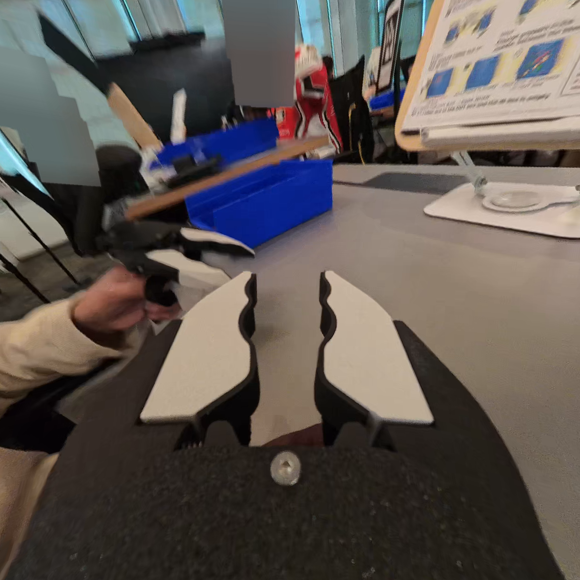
Measured from the camera, the closer of the spot at pixel (441, 102) and the spot at pixel (111, 64) is the spot at pixel (441, 102).
From the viewpoint of this photo, the spot at pixel (315, 171) is 520 mm away.
Given the spot at pixel (57, 273) and the spot at pixel (259, 236), the farther one from the lens is the spot at pixel (57, 273).
Going straight from the spot at pixel (510, 541) to the spot at pixel (111, 64) covers 4346 mm.
The straight-line distance between the spot at pixel (315, 171) and the spot at pixel (259, 236) is 176 mm.
In camera coordinates, the spot at pixel (99, 487) has a depth of 49 mm.
The spot at pixel (510, 541) is at a depth of 43 mm.
